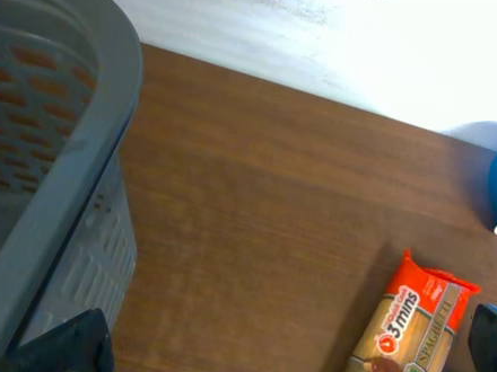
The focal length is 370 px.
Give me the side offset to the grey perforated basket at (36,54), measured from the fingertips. Probably 6.1in left.
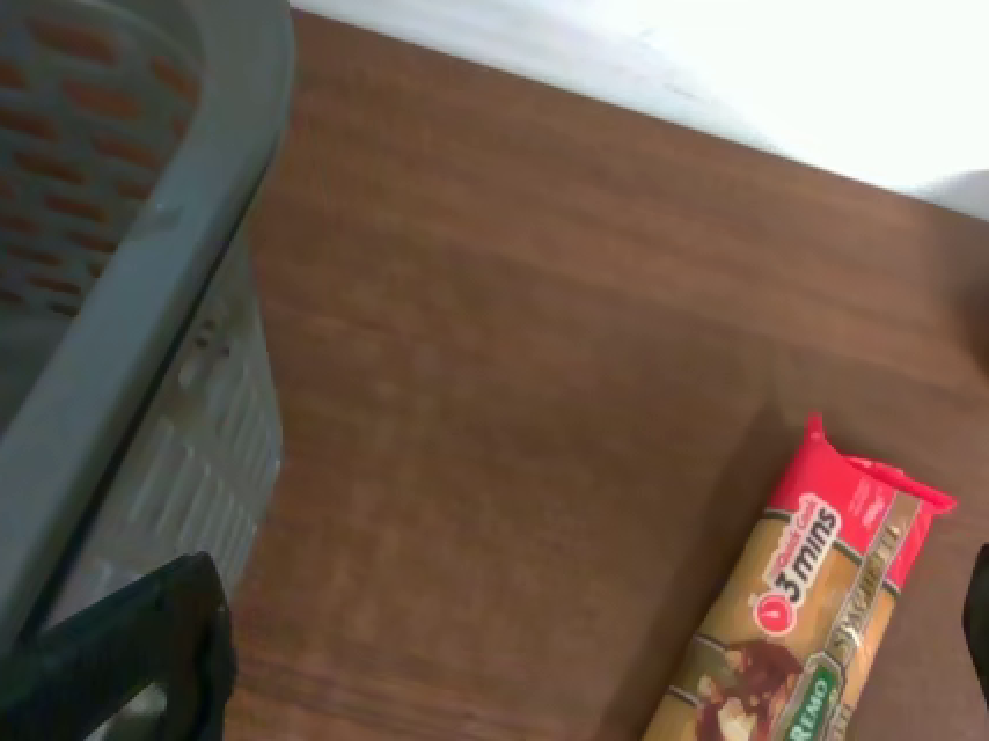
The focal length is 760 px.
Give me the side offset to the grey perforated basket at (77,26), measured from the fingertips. Probably 6.0in left.
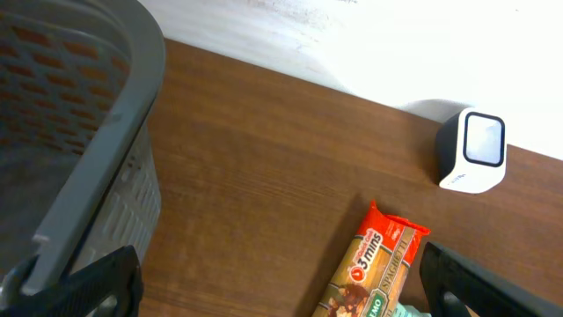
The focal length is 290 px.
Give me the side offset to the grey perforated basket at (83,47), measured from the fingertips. Probably 6.1in left.
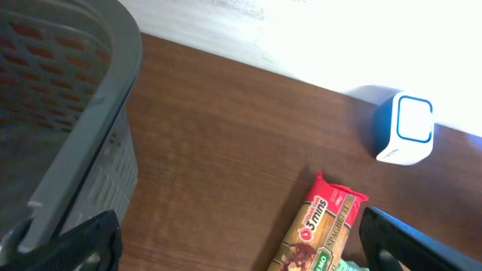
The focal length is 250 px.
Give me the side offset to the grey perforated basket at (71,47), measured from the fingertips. Probably 6.3in left.
